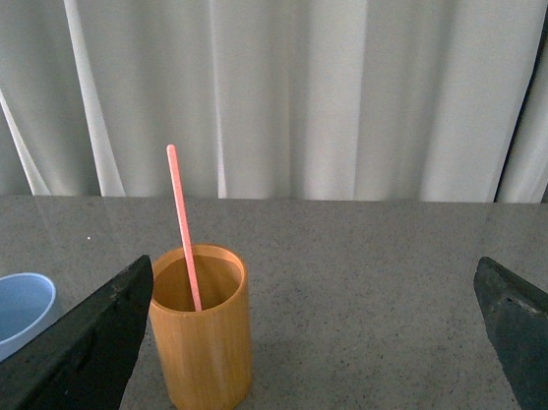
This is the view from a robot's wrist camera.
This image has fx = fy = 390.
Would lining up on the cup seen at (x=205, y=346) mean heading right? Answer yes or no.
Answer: No.
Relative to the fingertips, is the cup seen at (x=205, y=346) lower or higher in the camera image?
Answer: Lower.
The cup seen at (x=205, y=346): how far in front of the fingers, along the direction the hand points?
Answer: 11.4 cm.
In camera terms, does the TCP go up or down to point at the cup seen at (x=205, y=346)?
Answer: Down.
